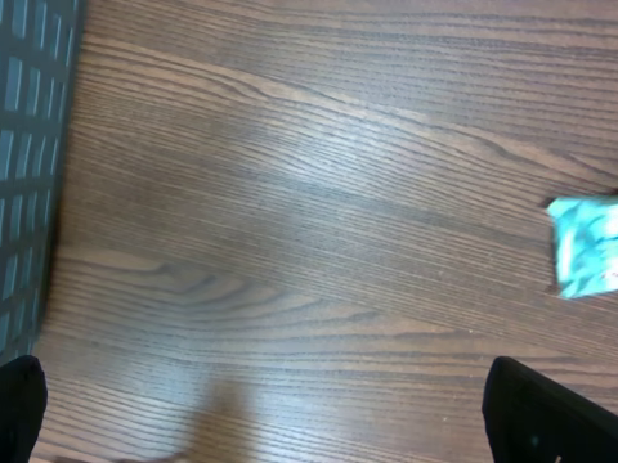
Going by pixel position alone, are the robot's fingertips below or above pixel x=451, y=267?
The robot's fingertips appear below pixel x=451, y=267 in the image.
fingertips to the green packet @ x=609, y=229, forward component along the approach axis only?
About 23.9 centimeters along the axis.
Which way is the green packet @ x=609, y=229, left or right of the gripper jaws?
For the green packet @ x=609, y=229, it's right.
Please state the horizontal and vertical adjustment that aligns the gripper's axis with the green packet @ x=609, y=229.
It's 29.1 centimeters to the right and 7.6 centimeters down.
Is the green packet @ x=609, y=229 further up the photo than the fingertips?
Yes.
